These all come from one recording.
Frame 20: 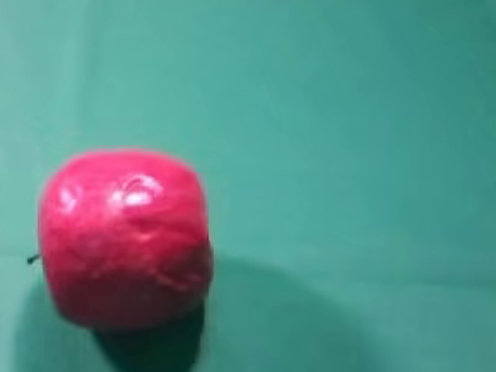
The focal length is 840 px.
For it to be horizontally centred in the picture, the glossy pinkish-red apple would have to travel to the right.
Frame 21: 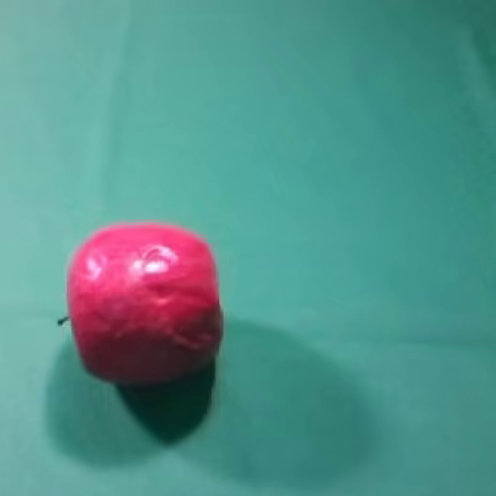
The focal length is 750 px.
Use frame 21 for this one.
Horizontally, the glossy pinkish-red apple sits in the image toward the left.
